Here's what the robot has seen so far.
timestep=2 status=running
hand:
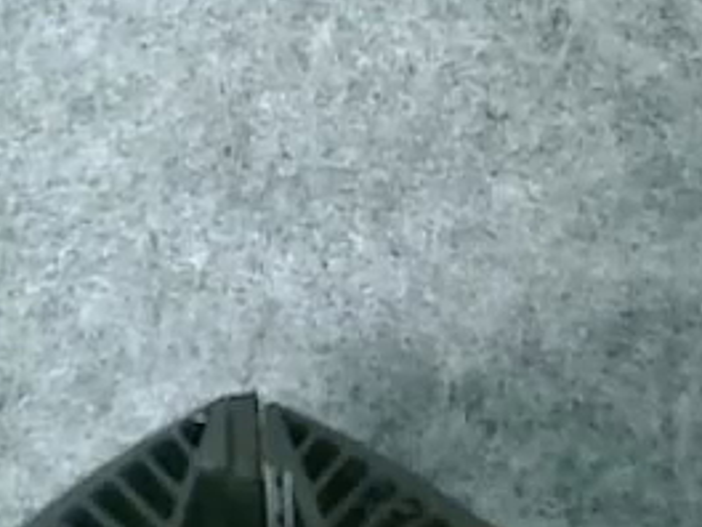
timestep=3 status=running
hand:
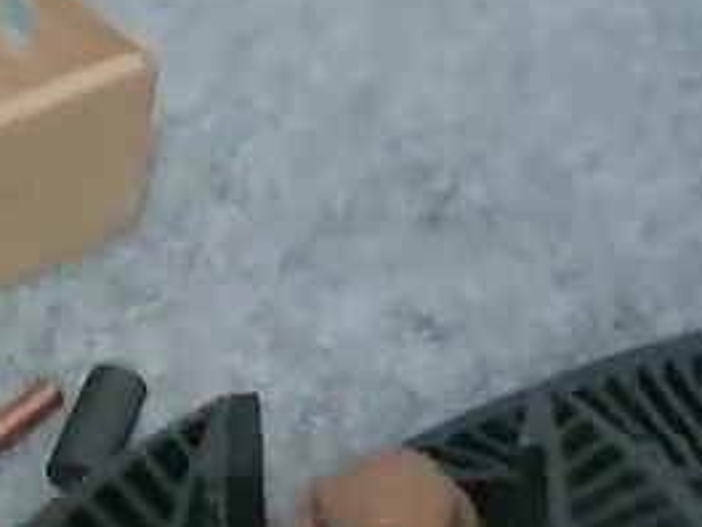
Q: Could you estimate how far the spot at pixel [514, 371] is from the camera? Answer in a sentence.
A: The camera is 388 mm from the spot at pixel [514, 371].
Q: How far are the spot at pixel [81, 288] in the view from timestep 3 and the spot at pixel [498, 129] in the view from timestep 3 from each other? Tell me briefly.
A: Looks like 182 mm.
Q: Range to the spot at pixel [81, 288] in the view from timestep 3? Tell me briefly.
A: Depth: 380 mm.
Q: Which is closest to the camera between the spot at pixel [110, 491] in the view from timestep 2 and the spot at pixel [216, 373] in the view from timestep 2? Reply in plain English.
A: The spot at pixel [110, 491] in the view from timestep 2, it seems.
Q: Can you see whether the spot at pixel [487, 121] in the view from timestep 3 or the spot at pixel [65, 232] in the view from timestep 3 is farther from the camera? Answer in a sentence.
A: The more distant is the spot at pixel [487, 121] in the view from timestep 3.
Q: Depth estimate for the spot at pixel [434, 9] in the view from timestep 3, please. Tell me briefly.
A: Approximately 523 mm.
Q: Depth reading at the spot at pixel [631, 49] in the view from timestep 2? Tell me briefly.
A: 192 mm.
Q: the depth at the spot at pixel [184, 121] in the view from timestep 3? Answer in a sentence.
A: Its depth is about 443 mm.
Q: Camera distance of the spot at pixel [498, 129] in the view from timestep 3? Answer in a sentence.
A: The spot at pixel [498, 129] in the view from timestep 3 sits about 473 mm away.
